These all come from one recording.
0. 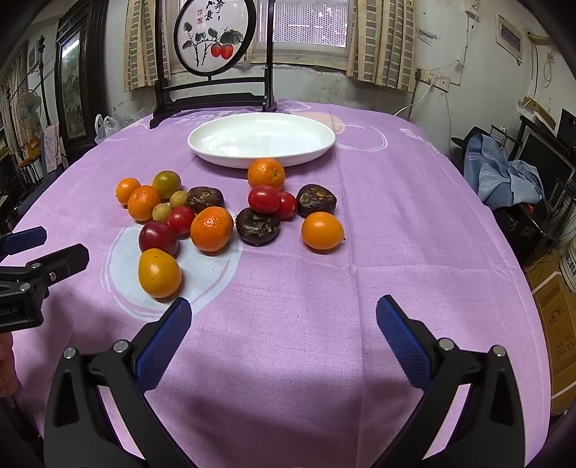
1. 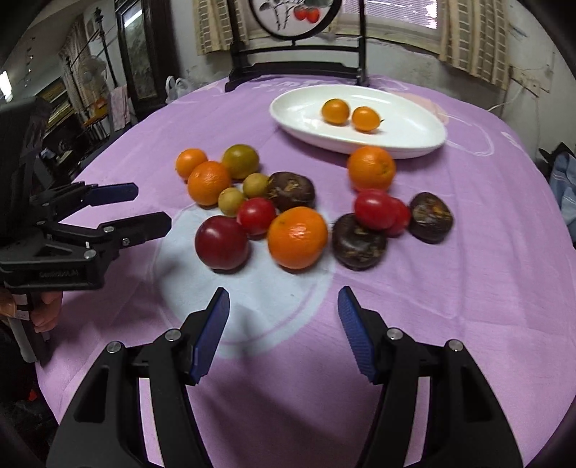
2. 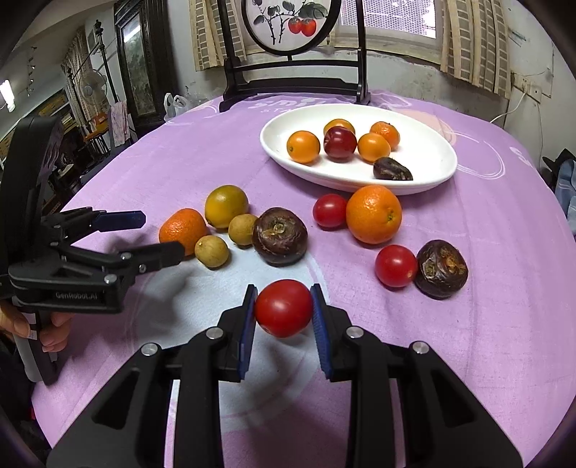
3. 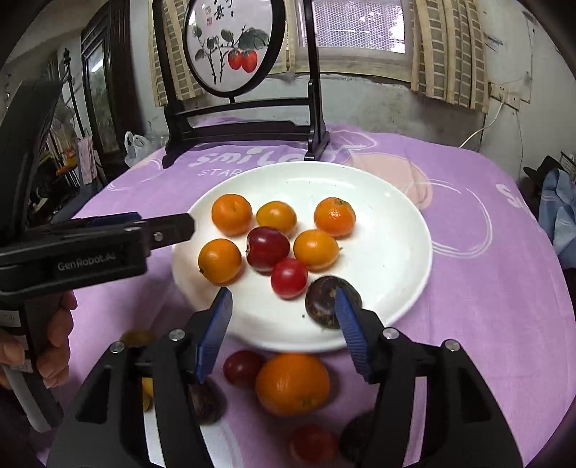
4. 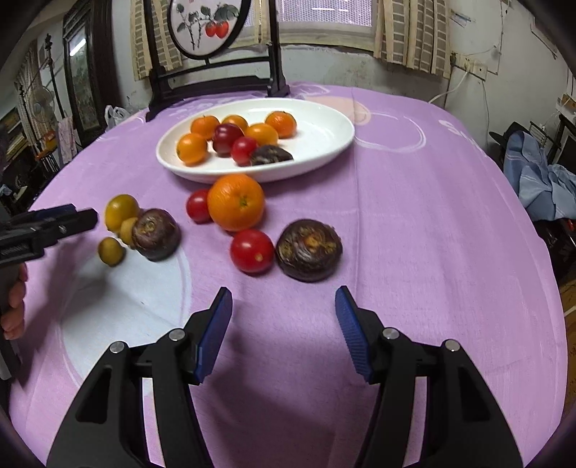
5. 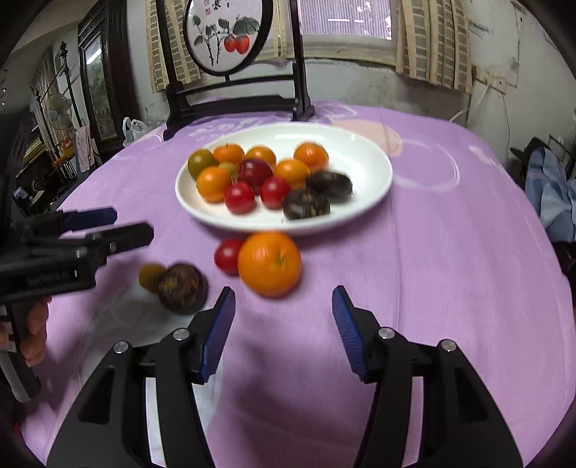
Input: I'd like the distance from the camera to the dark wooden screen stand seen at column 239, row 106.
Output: About 44.2 cm.
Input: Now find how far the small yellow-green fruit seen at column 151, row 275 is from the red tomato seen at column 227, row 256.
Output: About 6.9 cm.
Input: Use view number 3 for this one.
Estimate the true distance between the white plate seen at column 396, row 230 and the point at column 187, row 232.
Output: About 19.8 cm.
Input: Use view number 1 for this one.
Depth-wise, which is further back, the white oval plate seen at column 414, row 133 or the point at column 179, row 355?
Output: The white oval plate seen at column 414, row 133.
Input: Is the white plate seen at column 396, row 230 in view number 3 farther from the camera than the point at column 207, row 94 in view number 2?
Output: No.
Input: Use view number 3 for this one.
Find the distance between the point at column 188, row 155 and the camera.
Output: About 47.1 cm.
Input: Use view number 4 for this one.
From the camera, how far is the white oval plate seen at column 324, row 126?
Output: About 28.8 cm.
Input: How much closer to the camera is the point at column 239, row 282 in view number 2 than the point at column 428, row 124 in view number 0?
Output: 78.2 cm.
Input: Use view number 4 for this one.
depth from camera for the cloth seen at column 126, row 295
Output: About 13.9 cm.
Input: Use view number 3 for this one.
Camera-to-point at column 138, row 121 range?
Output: About 115.8 cm.
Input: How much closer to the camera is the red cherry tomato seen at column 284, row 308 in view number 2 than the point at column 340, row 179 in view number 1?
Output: 11.5 cm.
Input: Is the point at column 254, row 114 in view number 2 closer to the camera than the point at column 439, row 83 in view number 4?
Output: Yes.
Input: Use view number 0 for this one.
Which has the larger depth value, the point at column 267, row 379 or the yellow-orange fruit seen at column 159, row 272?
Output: The yellow-orange fruit seen at column 159, row 272.
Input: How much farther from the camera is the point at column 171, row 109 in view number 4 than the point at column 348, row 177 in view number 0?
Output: 16.2 cm.
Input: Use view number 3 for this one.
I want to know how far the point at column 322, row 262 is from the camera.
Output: About 18.1 cm.
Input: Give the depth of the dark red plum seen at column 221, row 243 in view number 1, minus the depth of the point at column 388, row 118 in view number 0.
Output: -39.7 cm.
